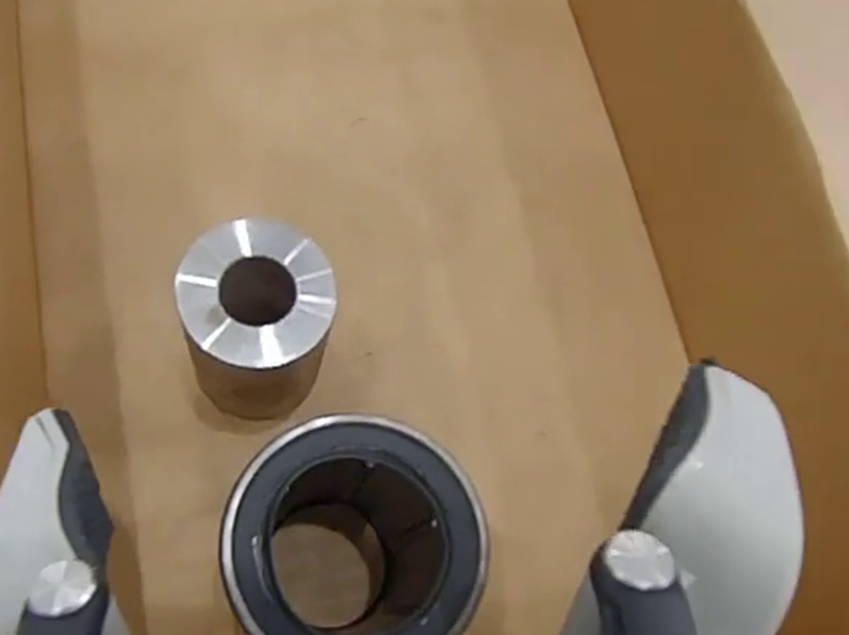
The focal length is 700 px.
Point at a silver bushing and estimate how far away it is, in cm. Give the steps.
Position in the image: (257, 338)
Opposite edges: (187, 340), (337, 292)
Apparent size = sqrt((337 - 187)**2 + (340 - 292)**2) = 157 px
True size ~ 3.6 cm
Depth = focal length * true size / apparent size = 700 * 3.6 / 157 = 16.1 cm
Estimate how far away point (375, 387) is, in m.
0.209
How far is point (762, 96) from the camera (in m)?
0.185
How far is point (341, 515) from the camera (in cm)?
18.8
